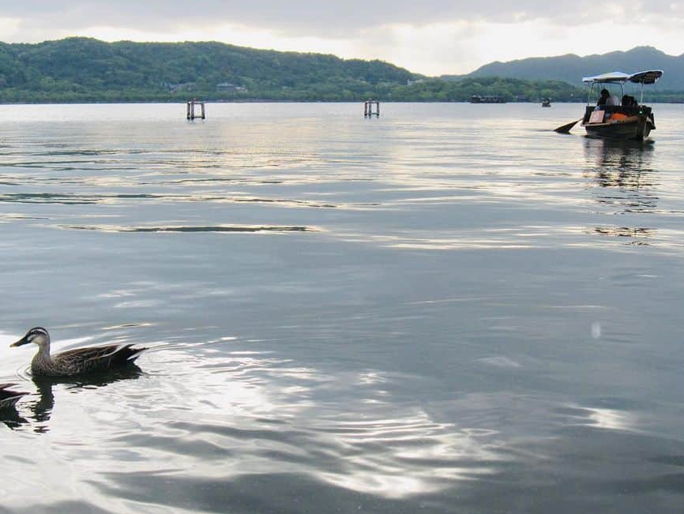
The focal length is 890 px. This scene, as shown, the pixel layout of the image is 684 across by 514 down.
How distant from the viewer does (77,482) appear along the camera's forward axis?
26.3ft

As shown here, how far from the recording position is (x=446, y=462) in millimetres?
8396

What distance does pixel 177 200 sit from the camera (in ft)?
101

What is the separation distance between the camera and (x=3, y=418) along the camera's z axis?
997 cm

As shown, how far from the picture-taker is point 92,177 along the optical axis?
4035 centimetres

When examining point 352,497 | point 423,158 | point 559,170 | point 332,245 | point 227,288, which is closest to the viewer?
point 352,497

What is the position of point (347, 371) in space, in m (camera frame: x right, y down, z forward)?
(0.06, 1.44, 11.24)

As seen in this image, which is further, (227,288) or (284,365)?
(227,288)

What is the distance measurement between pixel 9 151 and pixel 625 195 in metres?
43.5

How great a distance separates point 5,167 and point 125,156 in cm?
957

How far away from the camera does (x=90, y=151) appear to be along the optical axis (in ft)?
197

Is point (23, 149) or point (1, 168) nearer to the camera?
point (1, 168)

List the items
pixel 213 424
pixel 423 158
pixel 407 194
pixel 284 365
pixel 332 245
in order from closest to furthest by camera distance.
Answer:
pixel 213 424
pixel 284 365
pixel 332 245
pixel 407 194
pixel 423 158

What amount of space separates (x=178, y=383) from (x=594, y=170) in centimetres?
3624

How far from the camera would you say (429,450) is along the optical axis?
8.66 m

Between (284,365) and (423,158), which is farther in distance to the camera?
(423,158)

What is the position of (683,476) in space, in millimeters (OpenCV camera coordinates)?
(3099, 1992, 8139)

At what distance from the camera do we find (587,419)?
9.56m

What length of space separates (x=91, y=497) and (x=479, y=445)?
12.1ft

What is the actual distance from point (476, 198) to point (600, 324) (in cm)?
1854

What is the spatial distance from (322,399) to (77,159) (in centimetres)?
4564

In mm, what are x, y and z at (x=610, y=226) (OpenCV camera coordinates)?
(7298, -817, 24417)

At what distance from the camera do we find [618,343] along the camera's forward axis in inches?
496
